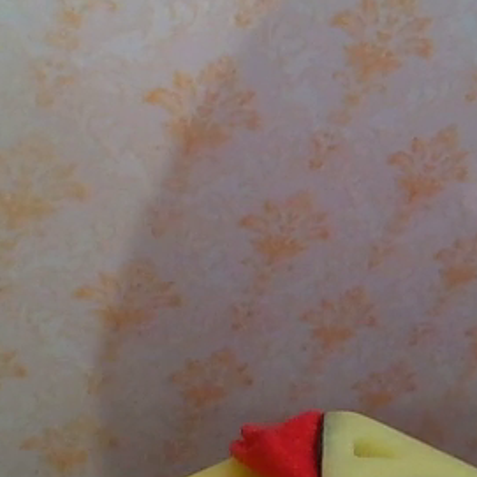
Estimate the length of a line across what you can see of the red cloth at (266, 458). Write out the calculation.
Real size: about 1.0 cm
Edge pixels: (232, 456), (316, 461)
Apparent size = sqrt((316 - 232)^2 + (461 - 456)^2) = 84 px
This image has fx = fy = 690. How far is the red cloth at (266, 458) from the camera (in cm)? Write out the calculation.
Depth = focal length * real size / apparent size = 690 * 1.0 / 84 = 8.2 cm
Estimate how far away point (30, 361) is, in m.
0.384
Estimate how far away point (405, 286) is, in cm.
45.8
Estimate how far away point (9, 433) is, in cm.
40.9
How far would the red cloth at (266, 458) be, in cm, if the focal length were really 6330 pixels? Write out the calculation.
Depth = focal length * real size / apparent size = 6330 * 1.0 / 84 = 75.4 cm
